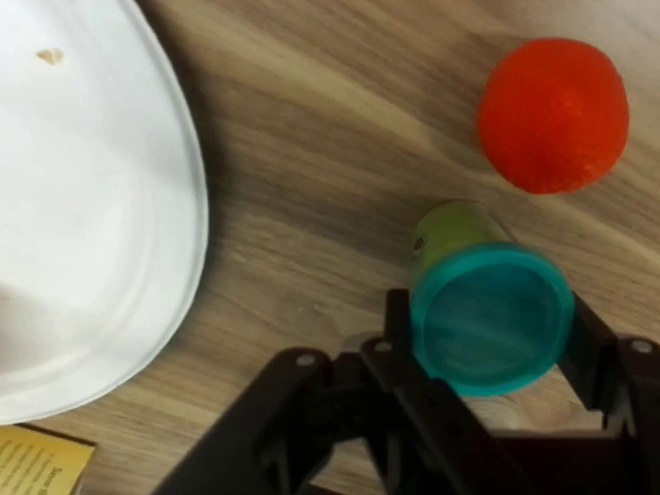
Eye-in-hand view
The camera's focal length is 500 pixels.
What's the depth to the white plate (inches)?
The white plate sits about 7.1 in away.
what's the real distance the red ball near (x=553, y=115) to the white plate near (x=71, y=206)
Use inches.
Around 6.5 in.
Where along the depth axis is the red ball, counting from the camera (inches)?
The camera is 5.0 in from the red ball.
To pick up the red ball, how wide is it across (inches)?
1.6 in
